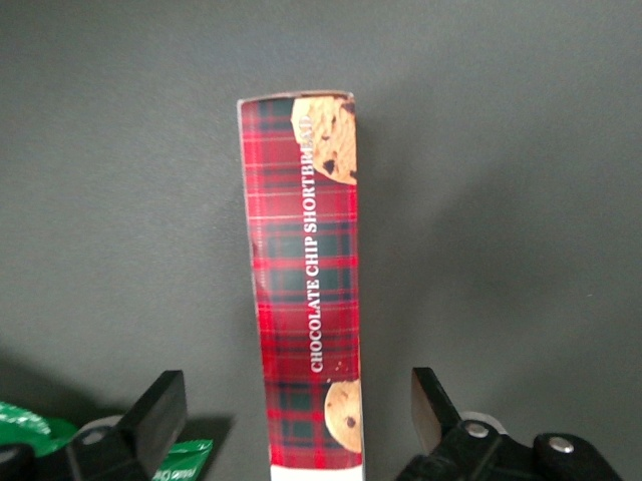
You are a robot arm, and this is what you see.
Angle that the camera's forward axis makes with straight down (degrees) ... 9 degrees
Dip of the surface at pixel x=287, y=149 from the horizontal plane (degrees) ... 1 degree
